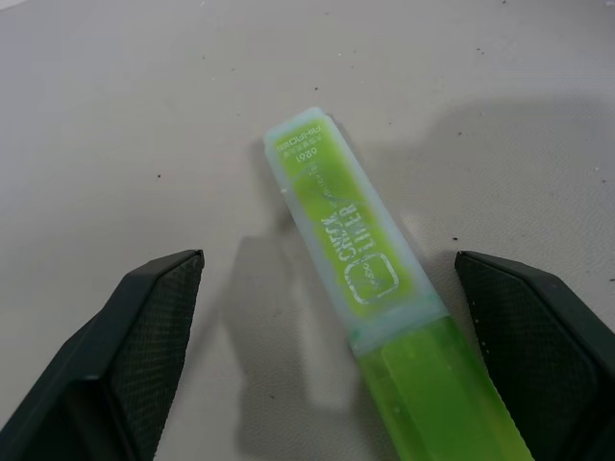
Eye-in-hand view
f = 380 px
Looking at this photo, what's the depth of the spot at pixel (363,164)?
Around 12.1 cm
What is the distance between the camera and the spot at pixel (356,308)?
Around 9.1 cm
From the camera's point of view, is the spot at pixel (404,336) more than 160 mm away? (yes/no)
No
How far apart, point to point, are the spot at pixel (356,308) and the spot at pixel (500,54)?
Around 10.1 cm
